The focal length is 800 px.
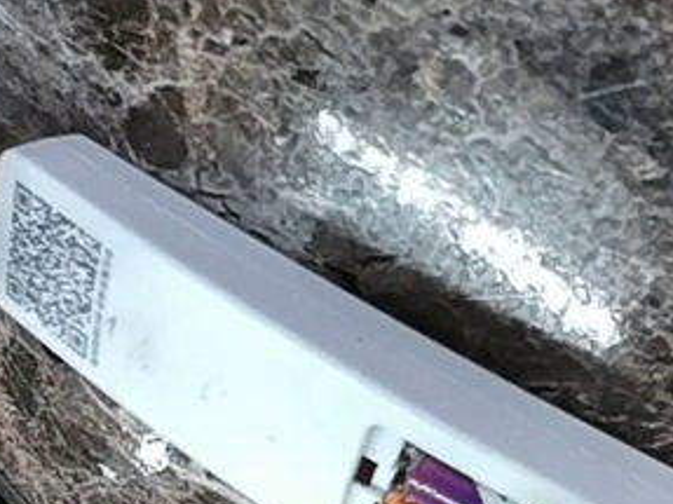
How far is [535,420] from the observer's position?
0.112 meters

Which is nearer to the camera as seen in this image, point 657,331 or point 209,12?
point 657,331

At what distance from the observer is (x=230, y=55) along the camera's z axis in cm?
13.5

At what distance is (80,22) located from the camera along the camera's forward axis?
0.153m

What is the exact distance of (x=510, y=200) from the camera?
115 mm

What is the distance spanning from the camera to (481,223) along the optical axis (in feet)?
0.389

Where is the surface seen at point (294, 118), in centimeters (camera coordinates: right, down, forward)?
(-0.7, -2.2, 13.1)

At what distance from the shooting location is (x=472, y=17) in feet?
0.363

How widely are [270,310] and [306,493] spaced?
30 millimetres

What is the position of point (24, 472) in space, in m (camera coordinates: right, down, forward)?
(-0.089, 0.062, 0.211)

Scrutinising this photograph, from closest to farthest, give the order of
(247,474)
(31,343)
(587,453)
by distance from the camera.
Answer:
1. (587,453)
2. (247,474)
3. (31,343)

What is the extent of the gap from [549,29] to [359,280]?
0.052 m

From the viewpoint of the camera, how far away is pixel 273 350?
0.119m

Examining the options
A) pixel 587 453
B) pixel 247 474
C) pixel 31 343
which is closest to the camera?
pixel 587 453

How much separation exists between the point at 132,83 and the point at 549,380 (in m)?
0.094

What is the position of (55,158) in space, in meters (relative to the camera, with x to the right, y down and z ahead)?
(-0.052, -0.017, 0.142)

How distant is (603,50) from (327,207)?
0.052 metres

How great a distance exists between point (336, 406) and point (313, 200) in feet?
0.119

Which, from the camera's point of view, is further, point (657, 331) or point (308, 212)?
point (308, 212)

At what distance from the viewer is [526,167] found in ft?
0.369

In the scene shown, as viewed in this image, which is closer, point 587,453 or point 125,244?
point 587,453

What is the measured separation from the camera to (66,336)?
0.146m

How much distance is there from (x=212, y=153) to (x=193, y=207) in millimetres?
10
